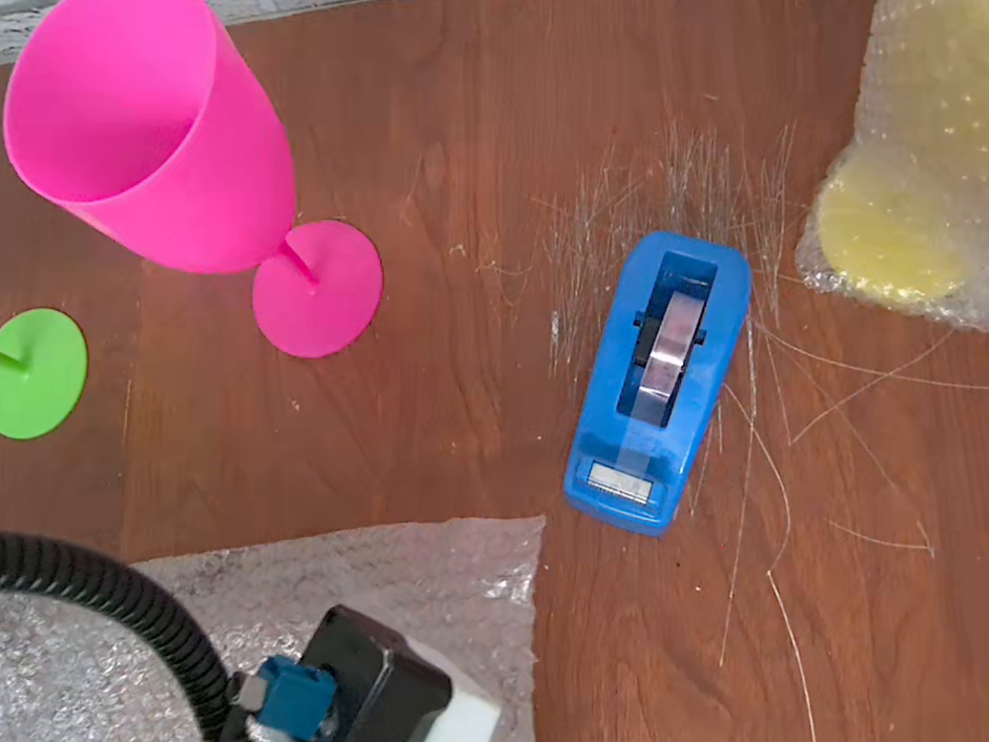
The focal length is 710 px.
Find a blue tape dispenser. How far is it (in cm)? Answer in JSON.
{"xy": [682, 292], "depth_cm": 30.5}
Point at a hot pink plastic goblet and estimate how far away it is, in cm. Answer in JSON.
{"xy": [143, 122], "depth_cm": 28.4}
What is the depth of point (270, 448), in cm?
37.5
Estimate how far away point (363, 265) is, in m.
0.383
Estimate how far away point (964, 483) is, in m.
0.305
